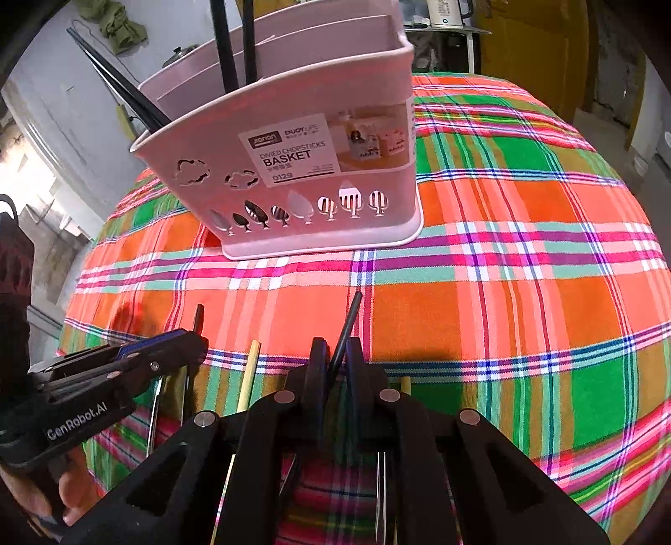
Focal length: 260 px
**Question:** does pixel (318, 491) sit closer to the lens than pixel (296, 242) does
**Answer:** yep

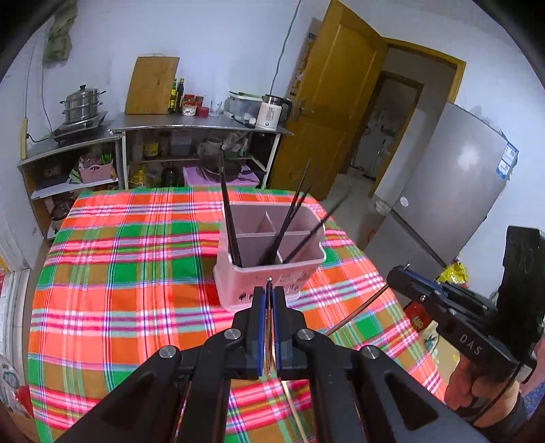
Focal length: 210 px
**Question:** does pixel (363, 342) sit closer to the lens than pixel (129, 295) does
**Answer:** nope

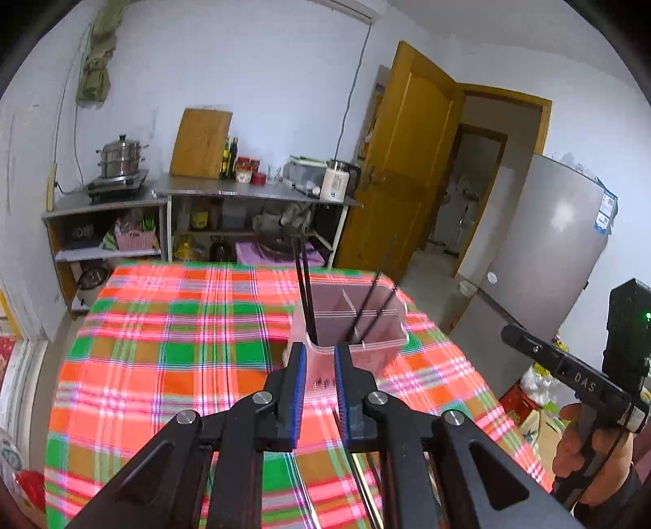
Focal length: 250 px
**Question:** does pixel (331, 122) sit closer to the lens than pixel (479, 151) does
**Answer:** yep

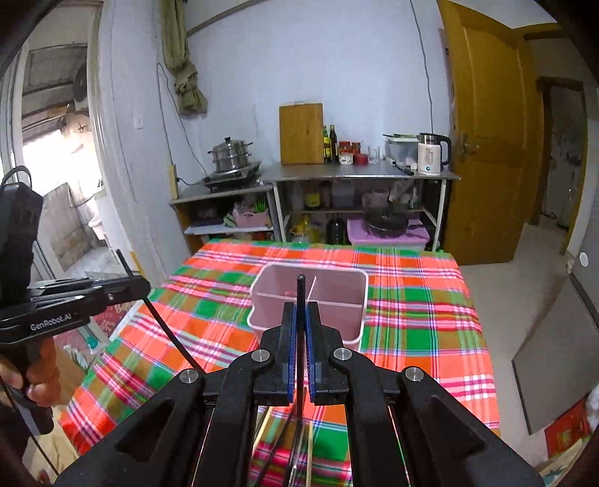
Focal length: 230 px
**Question:** does pixel (322, 266) sit closer to the lens than pixel (450, 241) does
**Answer:** yep

